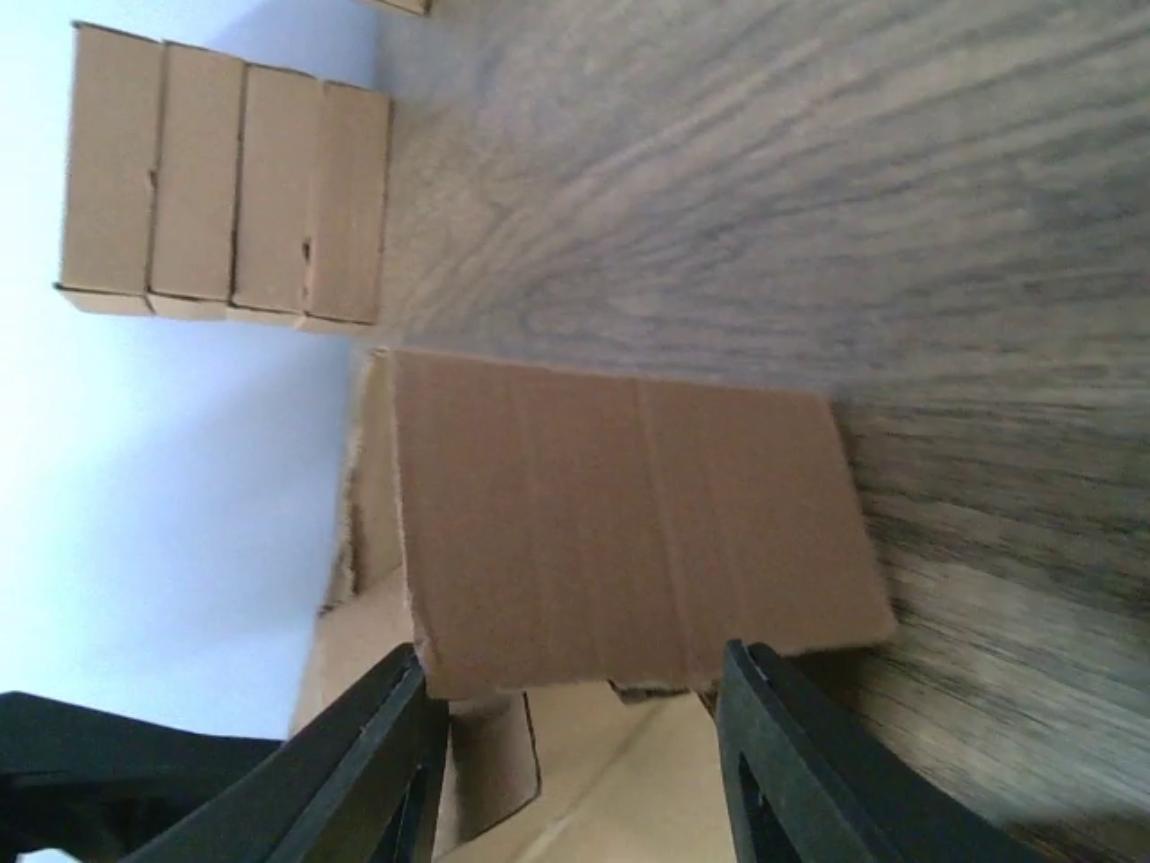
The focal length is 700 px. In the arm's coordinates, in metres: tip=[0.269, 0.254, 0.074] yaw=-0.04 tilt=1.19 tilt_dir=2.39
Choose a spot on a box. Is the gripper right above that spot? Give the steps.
Box: at (552, 525)
Going straight down, the gripper lands at: (583, 684)
Offset right in the picture ≈ -0.001 m
Offset up in the picture ≈ 0.022 m
Picture right, in the arm's axes = (cos(yaw), sin(yaw)) = (cos(-0.04), sin(-0.04)) = (0.999, -0.040)
Picture up, in the arm's axes = (-sin(yaw), cos(yaw)) = (0.040, 0.999)
Move = offset right × picture right + offset up × picture up = -0.001 × (0.999, -0.040) + 0.022 × (0.040, 0.999) = (0.000, 0.022) m
Target = tip + move = (0.269, 0.254) + (0.000, 0.022) = (0.269, 0.276) m
Distance to move = √(0.000² + 0.022²) = 0.022 m
Lined up (within 0.02 m)? 0.022 ≥ 0.02, so no
